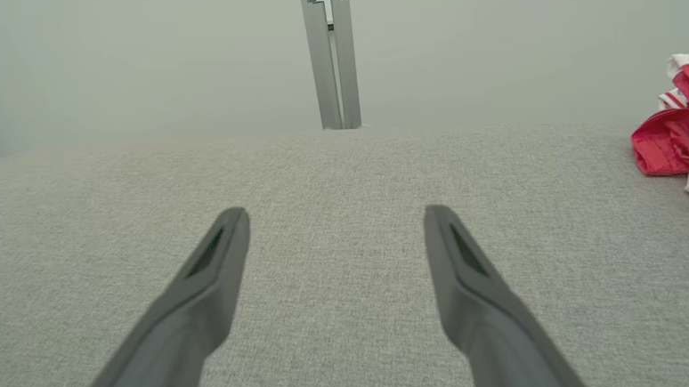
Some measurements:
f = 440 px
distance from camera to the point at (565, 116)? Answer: Somewhere near 763 mm.
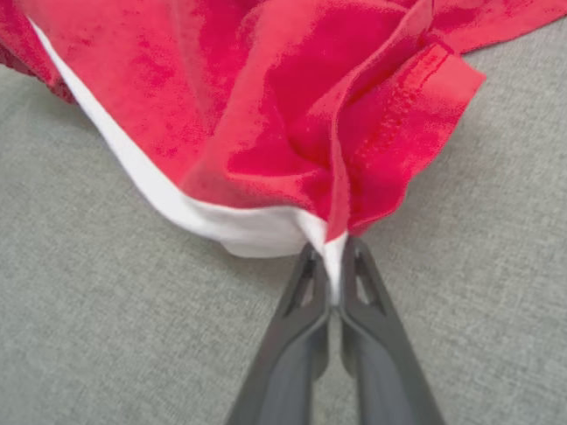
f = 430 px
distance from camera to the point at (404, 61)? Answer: Somewhere near 111 mm.
